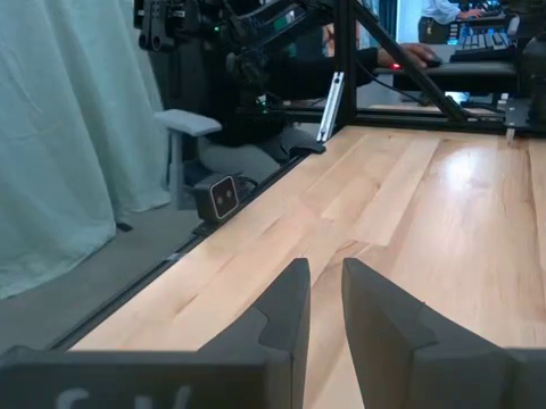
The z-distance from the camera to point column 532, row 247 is 345 millimetres.
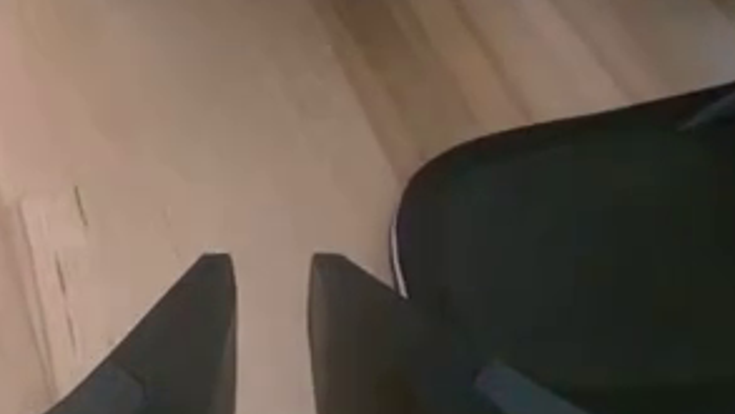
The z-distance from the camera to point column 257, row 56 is 259 millimetres.
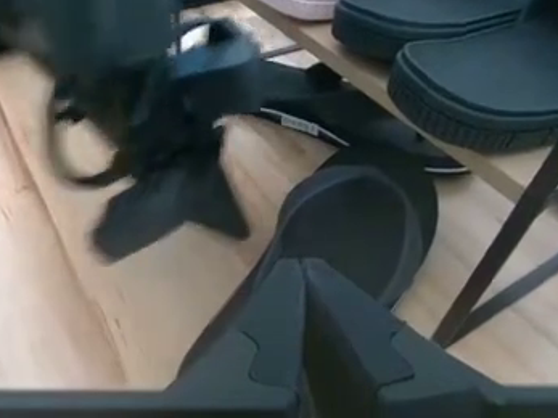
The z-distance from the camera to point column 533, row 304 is 385 millimetres.
